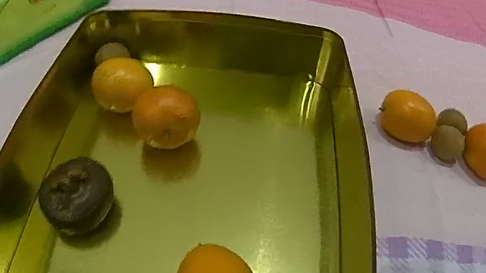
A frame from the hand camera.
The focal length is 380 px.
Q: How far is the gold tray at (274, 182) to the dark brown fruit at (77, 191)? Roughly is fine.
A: 11 centimeters
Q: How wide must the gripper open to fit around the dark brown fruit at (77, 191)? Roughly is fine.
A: 4 centimeters
